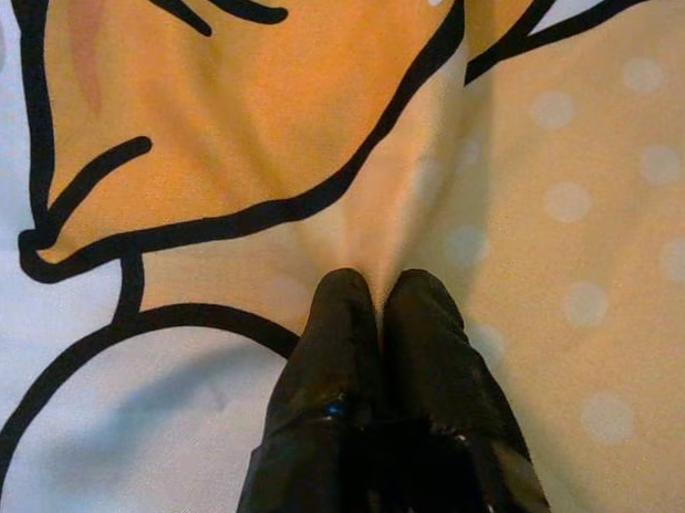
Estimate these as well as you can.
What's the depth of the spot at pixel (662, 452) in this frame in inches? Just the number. 3.6
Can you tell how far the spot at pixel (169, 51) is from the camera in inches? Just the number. 4.6
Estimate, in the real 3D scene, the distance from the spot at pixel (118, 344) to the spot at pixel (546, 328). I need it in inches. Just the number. 3.8
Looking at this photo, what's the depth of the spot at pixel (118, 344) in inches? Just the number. 4.1
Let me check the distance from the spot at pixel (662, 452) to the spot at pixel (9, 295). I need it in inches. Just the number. 6.0
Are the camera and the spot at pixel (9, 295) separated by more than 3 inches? yep
